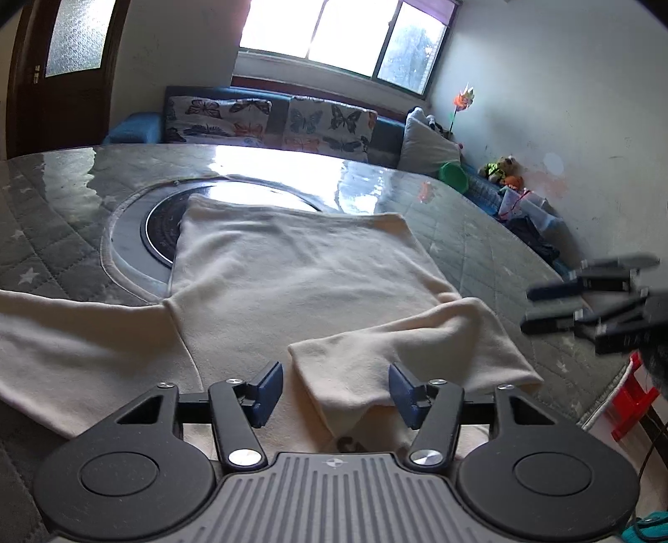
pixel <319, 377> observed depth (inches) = 6.6
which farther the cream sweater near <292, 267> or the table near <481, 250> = table
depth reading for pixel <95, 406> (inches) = 4.8
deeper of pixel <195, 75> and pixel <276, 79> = pixel <276, 79>
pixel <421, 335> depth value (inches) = 8.0
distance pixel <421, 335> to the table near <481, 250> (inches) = 13.2
